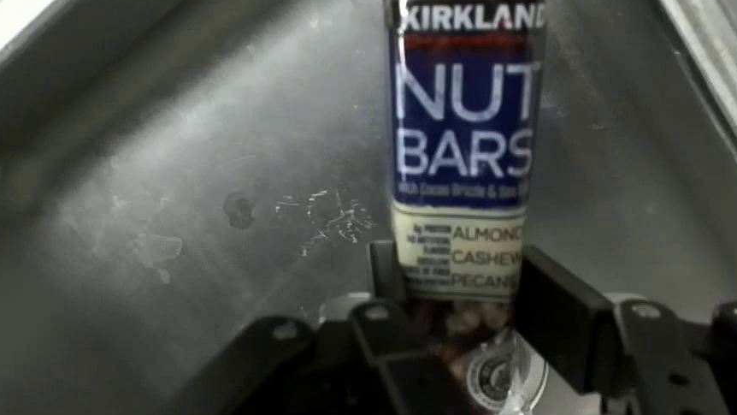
How far into the scene is the chocolate bar at (462, 127), counting from the camera? (Unit: centimeters) Just the number.

13.1

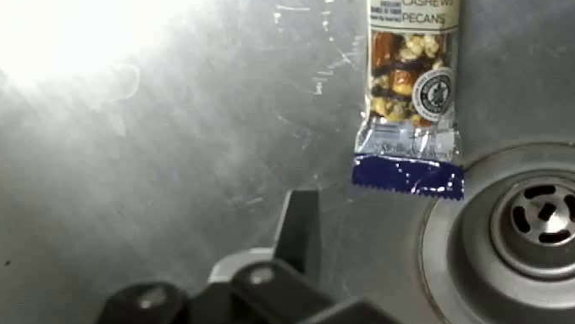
How far into the scene is the surface at (567, 71), counting from the camera? (Unit: centimeters) Just the number.

22.2

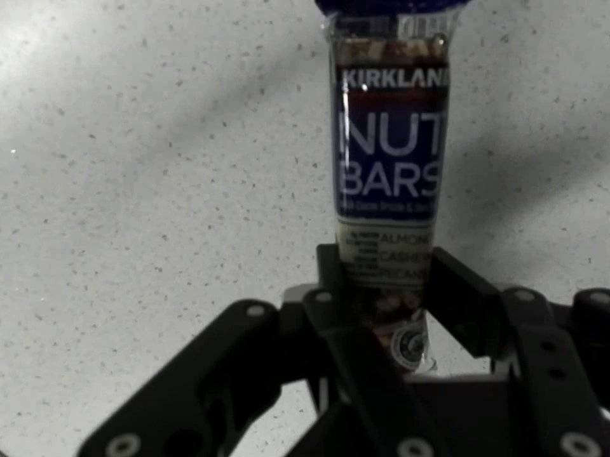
How far into the scene is the dark wrapped nut bar at (390, 152), counting from the camera? (Unit: centimeters) Just the number.

12.9

